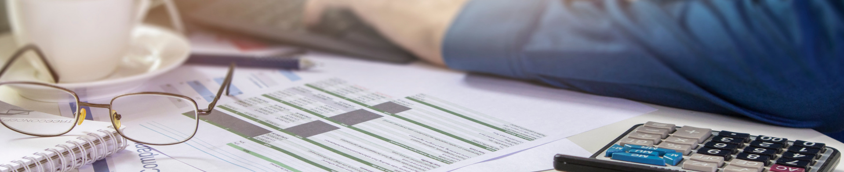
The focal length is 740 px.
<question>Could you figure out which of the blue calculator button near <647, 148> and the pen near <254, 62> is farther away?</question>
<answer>the pen</answer>
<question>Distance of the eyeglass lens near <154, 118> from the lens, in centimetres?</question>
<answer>about 45.6 cm</answer>
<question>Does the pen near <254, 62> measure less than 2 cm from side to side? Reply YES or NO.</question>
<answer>YES</answer>
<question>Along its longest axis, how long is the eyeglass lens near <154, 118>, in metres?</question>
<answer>about 0.051 m</answer>
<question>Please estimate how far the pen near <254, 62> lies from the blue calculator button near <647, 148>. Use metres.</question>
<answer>about 0.329 m</answer>
